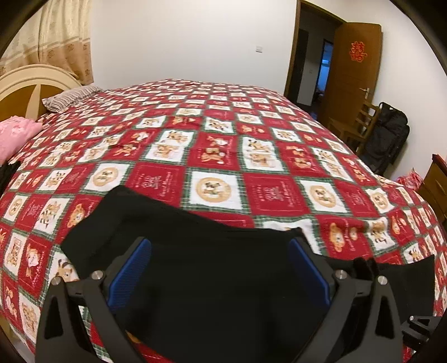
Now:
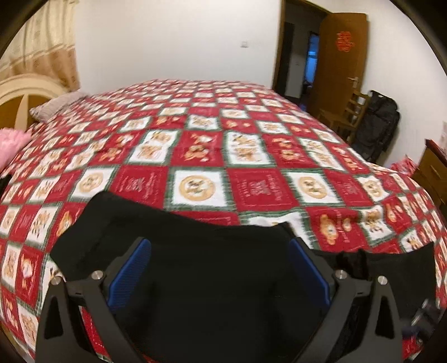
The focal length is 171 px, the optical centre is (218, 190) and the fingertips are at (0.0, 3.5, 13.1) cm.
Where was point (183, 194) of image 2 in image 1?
[199, 194]
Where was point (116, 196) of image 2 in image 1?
[133, 191]
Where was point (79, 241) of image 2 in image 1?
[92, 234]
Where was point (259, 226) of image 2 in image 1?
[273, 230]
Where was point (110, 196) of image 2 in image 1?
[127, 191]
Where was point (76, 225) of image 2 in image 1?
[90, 218]
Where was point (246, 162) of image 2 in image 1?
[261, 168]
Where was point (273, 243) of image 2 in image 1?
[275, 244]
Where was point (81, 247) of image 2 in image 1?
[94, 241]
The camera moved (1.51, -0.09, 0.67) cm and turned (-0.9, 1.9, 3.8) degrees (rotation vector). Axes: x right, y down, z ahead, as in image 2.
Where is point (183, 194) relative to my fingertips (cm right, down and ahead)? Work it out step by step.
In image 1: (199, 194)
Lens distortion: too large to triangulate
Depth by eye ≈ 24.0 cm
Right of the camera = (x - centre x) · depth / focal length = (183 - 218) · 24.0 / 171 = -4.9 cm
Down from the camera = (y - centre y) · depth / focal length = (194 - 190) · 24.0 / 171 = 0.6 cm
From the fingertips = (right, down, depth) - fingertips = (-4.9, 0.6, 24.0) - (0.0, 3.5, 13.1) = (-4.9, -2.9, 10.9) cm
Between the fingers? no
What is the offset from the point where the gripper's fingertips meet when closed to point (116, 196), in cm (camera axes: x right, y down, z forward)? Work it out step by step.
In image 1: (133, 191)
Lens distortion: too large to triangulate
Depth by eye ≈ 19.5 cm
Right of the camera ≈ -13.3 cm
Down from the camera ≈ 0.8 cm
From the fingertips = (right, down, depth) - fingertips = (-13.3, 0.8, 19.5) - (0.0, 3.5, 13.1) = (-13.3, -2.7, 6.4) cm
Between the fingers? no
